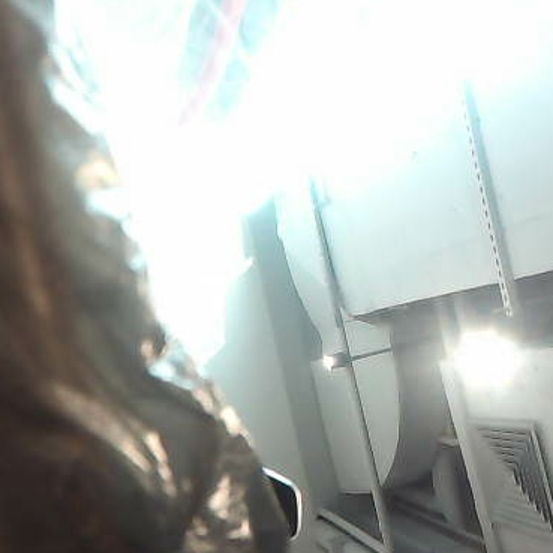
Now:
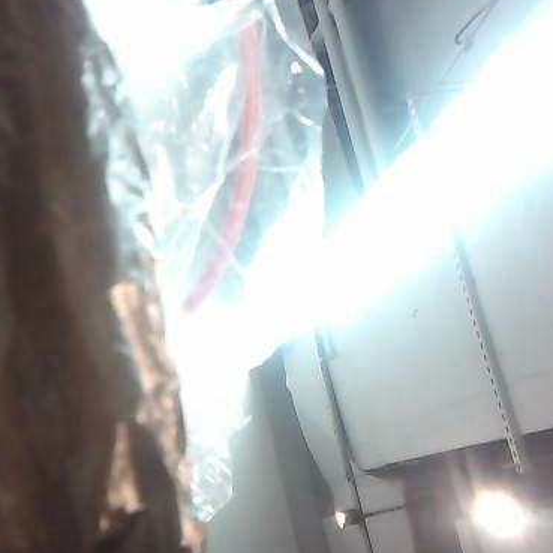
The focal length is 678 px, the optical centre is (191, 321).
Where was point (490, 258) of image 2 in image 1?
[498, 94]
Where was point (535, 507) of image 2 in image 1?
[519, 348]
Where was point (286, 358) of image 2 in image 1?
[278, 207]
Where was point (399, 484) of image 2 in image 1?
[387, 329]
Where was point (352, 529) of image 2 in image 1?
[340, 371]
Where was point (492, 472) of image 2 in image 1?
[479, 316]
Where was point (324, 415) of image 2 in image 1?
[315, 263]
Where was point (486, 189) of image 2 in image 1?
[499, 15]
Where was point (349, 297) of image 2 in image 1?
[346, 139]
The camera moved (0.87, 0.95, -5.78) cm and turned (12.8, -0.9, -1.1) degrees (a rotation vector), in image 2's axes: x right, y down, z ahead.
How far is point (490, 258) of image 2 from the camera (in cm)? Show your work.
Match in image 1: (498, 94)
Lens distortion: small
With the camera's turn undone = (498, 94) rotated by (-12.8, 0.9, 1.1) degrees = (499, 258)
Disparity in x = 499 - 490 = 9 px, too small to triangulate
Depth by eye ≈ 275.8 cm
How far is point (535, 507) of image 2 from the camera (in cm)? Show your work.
Match in image 1: (519, 348)
Lens distortion: small
With the camera's turn undone = (519, 348) rotated by (-12.8, 0.9, 1.1) degrees = (542, 511)
Disparity in x = 542 - 535 = 7 px, too small to triangulate
Depth by eye ≈ 328.9 cm
